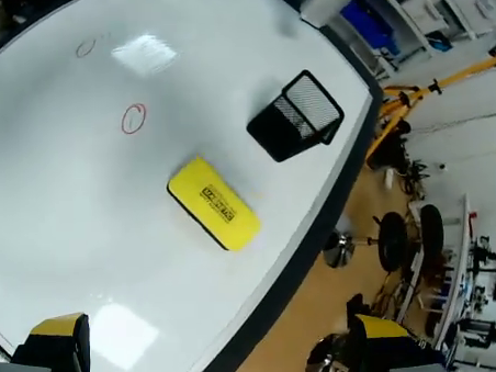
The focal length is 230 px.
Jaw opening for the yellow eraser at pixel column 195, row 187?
Something like 2.0 inches.

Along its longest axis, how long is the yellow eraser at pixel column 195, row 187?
4.3 inches end to end.

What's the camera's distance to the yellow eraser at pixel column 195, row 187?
Estimated at 9.7 inches.

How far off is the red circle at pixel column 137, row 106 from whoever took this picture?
9.9 inches or so.

